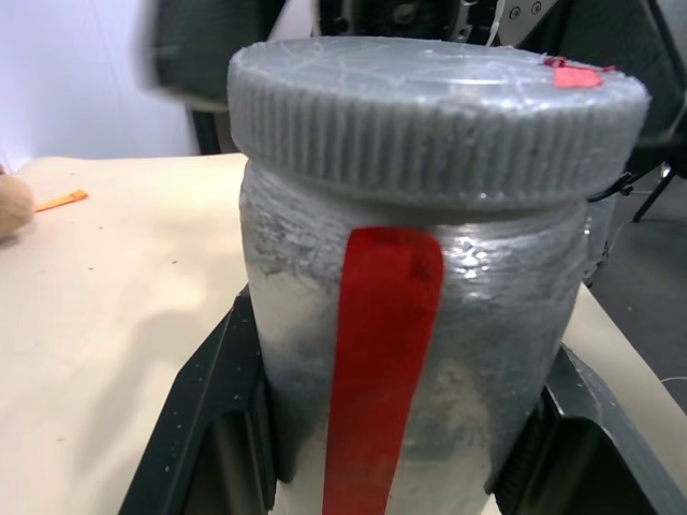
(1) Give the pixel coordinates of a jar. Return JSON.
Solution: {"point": [506, 323]}
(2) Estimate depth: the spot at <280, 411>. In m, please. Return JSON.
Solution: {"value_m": 0.062}
